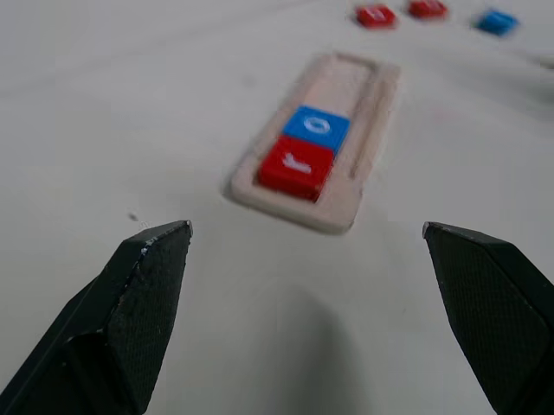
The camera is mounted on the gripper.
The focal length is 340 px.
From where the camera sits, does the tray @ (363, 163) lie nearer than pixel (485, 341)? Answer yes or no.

No

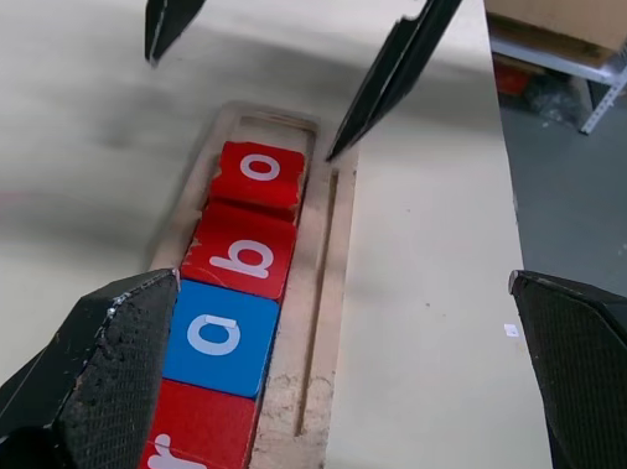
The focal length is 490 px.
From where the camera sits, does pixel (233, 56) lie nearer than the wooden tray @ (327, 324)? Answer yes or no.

No

